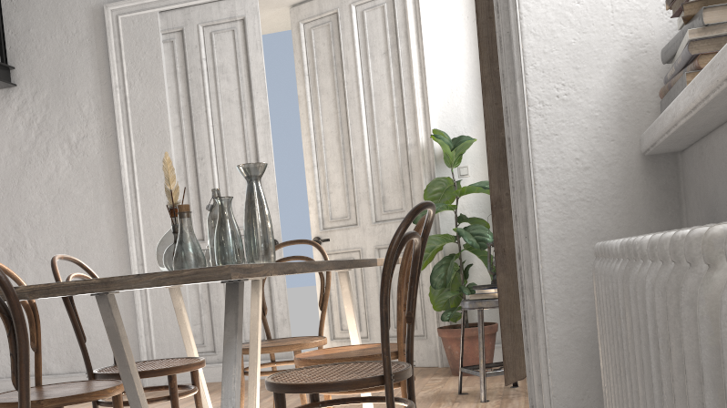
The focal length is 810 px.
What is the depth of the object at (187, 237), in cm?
245.7
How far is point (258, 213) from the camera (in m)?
2.905
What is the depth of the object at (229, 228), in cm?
277.0
